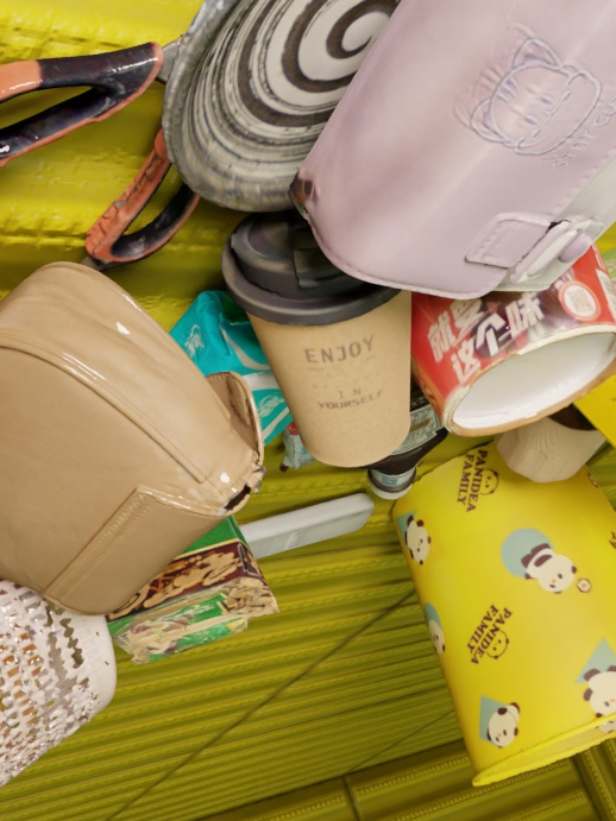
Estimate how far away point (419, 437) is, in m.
0.78
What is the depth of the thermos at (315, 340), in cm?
53.6
